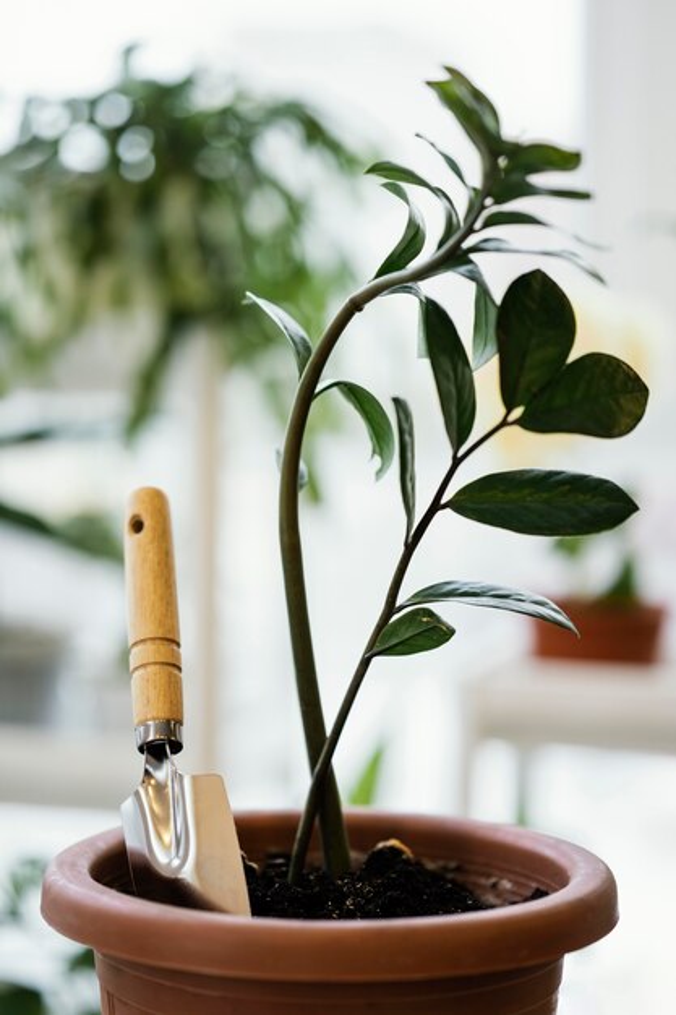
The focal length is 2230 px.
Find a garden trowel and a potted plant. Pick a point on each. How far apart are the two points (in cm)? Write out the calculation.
Garden trowel: pixel (164, 795), depth ≈ 101.8 cm
Potted plant: pixel (406, 626), depth ≈ 101.6 cm
Gap across the image ≈ 13.5 cm
Depth gap = 101.8 − 101.6 = 0.2 cm
Total distance = √(gap across the image² + depth gap²) = √(13.5² + 0.2²) = 13.5 cm
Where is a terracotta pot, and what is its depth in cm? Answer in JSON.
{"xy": [603, 633], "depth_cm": 278.1}
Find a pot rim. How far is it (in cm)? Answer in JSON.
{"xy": [344, 941], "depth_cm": 88.8}
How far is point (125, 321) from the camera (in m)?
2.592
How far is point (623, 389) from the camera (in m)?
1.002
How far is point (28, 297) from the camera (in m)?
2.622
